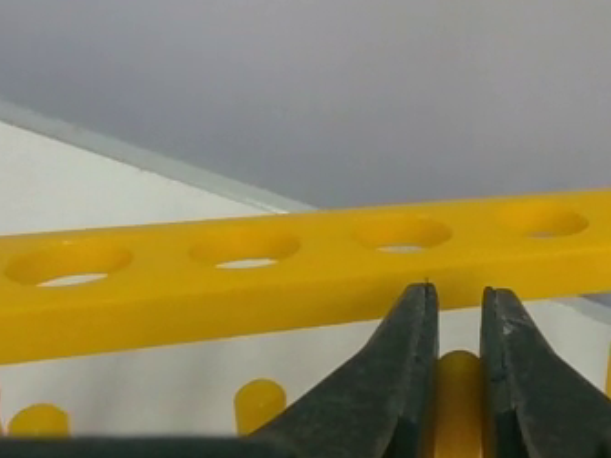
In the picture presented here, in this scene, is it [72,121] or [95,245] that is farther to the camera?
[72,121]

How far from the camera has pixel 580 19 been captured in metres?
0.299

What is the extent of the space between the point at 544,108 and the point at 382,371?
26.2cm

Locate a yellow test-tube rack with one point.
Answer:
(382, 260)

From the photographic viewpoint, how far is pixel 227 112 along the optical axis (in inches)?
15.24

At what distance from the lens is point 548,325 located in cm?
33.4

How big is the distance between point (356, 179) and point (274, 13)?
0.094m

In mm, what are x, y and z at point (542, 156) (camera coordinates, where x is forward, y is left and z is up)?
(355, -110, 34)

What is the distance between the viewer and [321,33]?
34.1 cm

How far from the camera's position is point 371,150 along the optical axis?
380 millimetres

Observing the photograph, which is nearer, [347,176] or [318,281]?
[318,281]

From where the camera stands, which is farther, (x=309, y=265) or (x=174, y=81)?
(x=174, y=81)

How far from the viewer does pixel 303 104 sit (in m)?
0.372

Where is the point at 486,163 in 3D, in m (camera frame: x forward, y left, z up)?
(0.367, -0.085, 0.031)

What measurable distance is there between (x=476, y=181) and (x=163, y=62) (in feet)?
0.507

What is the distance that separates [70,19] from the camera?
37.4 centimetres

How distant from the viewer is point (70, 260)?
162 mm

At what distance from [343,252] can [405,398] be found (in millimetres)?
65
